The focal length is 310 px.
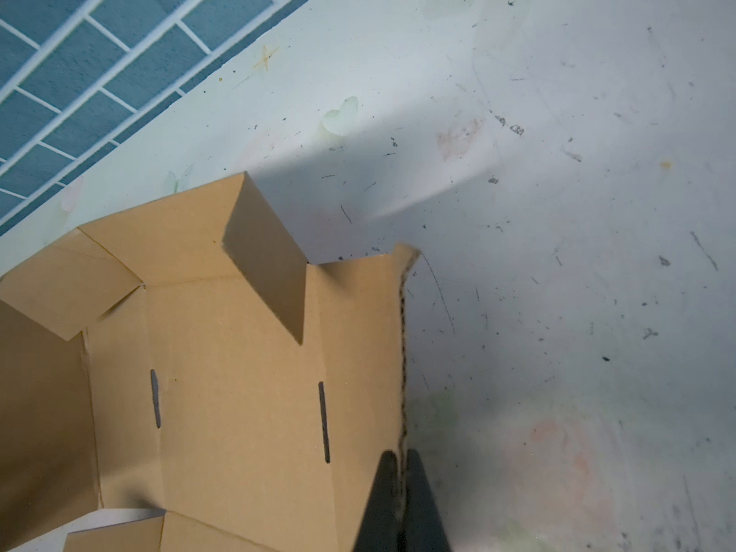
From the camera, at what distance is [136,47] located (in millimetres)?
353

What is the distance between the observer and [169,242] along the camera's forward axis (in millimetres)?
186

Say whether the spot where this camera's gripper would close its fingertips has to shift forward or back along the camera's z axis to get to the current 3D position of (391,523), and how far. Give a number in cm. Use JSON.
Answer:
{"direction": "back", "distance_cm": 2.7}

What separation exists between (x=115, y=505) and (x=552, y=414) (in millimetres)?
322

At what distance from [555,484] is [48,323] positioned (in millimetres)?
317

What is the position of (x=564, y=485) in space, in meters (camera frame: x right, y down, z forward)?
(0.087, 0.087, 0.127)

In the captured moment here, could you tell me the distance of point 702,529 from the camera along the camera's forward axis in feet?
0.34

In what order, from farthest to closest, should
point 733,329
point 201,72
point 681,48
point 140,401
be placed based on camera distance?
point 201,72 > point 140,401 > point 681,48 > point 733,329

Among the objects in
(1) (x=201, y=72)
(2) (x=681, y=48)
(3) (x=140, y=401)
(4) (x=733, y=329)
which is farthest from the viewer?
(1) (x=201, y=72)

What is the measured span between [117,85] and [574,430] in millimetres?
520

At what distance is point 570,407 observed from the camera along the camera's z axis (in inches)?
5.24

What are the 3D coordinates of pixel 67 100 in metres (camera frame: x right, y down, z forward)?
(-0.333, -0.183, 0.392)

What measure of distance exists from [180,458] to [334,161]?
0.733ft

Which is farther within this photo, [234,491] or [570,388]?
[234,491]

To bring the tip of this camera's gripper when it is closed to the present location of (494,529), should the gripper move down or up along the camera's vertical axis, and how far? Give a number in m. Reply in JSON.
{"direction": "down", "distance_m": 0.056}

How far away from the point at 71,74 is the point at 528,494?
535mm

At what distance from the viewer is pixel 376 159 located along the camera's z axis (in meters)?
0.23

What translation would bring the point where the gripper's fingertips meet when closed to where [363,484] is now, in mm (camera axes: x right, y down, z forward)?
(-9, 33, 44)

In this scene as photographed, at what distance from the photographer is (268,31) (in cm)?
34.0

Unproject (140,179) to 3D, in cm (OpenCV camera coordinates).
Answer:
(-25.5, -10.2, 38.4)

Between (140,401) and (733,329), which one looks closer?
(733,329)

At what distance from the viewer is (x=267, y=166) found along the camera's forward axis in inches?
11.16

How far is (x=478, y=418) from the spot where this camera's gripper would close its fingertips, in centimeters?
7.7

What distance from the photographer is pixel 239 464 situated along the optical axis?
0.625 ft

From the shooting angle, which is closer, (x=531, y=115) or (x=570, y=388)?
(x=570, y=388)

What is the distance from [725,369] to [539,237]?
0.294ft

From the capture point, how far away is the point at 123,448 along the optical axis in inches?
9.63
